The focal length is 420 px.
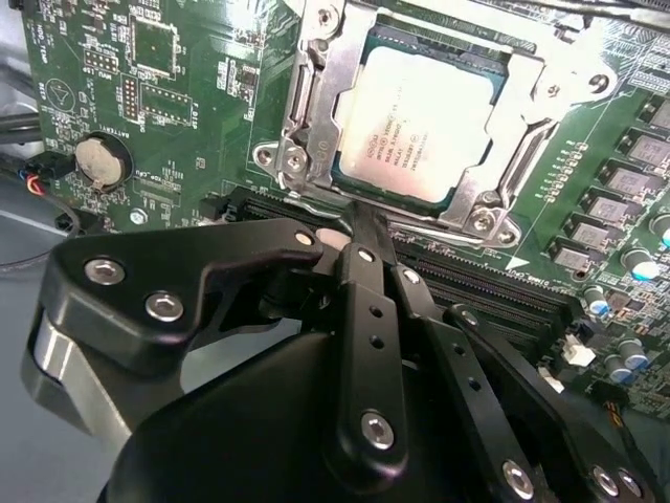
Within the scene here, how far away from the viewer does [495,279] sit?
0.526 ft

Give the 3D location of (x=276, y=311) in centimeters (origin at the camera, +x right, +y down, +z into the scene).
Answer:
(-1.5, 1.6, 10.9)

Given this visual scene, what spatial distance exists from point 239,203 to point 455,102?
84 millimetres

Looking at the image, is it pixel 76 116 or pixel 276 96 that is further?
pixel 76 116

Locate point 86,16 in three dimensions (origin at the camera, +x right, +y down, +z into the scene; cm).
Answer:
(-8.6, -8.1, 14.3)

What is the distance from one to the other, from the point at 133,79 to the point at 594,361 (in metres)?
0.217

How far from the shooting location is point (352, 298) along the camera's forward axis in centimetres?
9.3

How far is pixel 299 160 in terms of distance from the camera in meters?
0.149

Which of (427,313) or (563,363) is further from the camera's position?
(563,363)

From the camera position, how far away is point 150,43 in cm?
14.3

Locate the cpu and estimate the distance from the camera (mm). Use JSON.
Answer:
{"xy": [419, 125], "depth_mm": 131}

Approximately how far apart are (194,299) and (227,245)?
0.067 feet

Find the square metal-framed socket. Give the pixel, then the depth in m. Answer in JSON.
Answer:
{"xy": [314, 105], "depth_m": 0.136}

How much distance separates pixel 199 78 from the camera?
0.146 metres

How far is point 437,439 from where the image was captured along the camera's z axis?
7.5 cm

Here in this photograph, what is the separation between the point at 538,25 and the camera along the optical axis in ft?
0.379

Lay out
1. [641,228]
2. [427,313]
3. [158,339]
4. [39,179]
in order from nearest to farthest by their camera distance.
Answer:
1. [158,339]
2. [427,313]
3. [641,228]
4. [39,179]

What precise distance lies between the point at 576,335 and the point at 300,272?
0.390ft

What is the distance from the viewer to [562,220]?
5.77 inches
